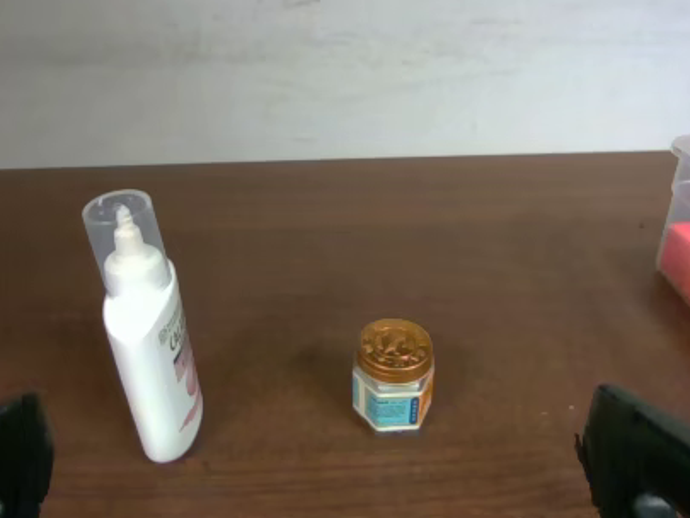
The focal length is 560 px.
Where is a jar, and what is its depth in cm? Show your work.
Position in the image: (394, 360)
Edge pixels: (393, 319), (393, 430)
Size in pixels = 430 - 319 = 111 px
True size ≈ 5.9 cm
Depth = focal length · true size / size in pixels = 560 · 5.9 / 111 = 29.8 cm
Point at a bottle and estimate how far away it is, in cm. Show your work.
Position in the image: (143, 312)
Edge pixels: (108, 333), (183, 318)
Size in pixels = √((183 - 108)² + (333 - 318)²) = 76 px
True size ≈ 3.3 cm
Depth = focal length · true size / size in pixels = 560 · 3.3 / 76 = 24.3 cm
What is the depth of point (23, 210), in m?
0.55
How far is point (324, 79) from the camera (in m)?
0.58
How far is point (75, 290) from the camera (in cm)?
42.8
